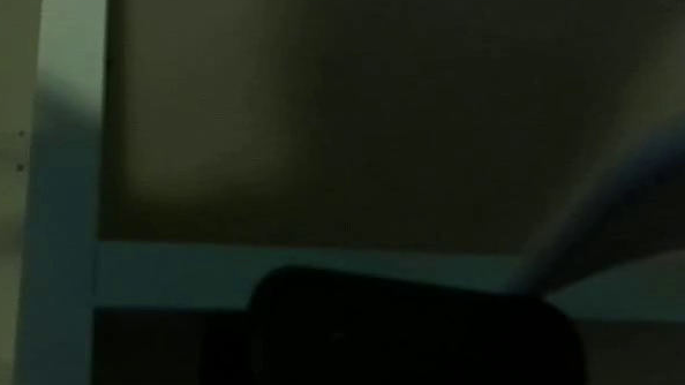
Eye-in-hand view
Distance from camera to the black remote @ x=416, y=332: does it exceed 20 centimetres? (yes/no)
no
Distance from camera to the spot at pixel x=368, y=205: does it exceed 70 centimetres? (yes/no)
no
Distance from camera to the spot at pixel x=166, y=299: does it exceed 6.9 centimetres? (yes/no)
yes
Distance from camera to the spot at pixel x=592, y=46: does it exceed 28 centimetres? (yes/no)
yes
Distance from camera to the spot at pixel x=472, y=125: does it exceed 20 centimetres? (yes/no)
yes
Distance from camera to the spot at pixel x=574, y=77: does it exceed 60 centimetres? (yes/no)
no
